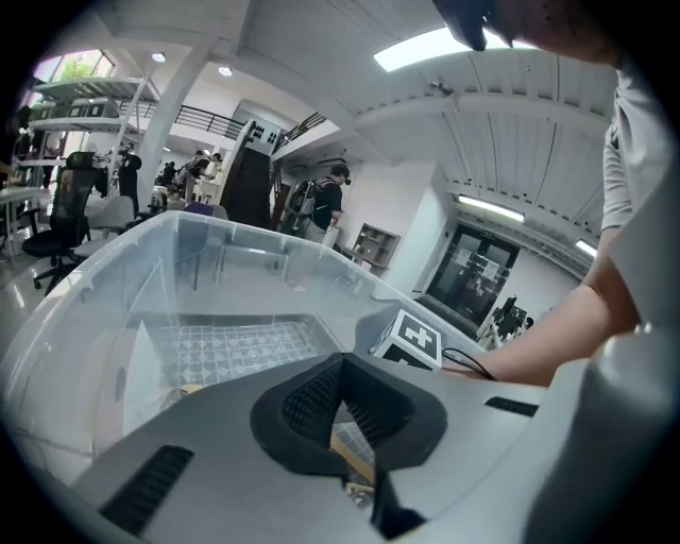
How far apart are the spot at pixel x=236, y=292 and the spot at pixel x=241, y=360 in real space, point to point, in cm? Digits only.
17.7

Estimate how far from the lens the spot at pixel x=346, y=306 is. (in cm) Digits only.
41.3

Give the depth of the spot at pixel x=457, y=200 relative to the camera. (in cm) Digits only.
298.8

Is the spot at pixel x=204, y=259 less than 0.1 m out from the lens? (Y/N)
N

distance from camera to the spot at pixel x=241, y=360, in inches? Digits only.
13.1

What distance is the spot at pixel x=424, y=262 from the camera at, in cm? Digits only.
346.5

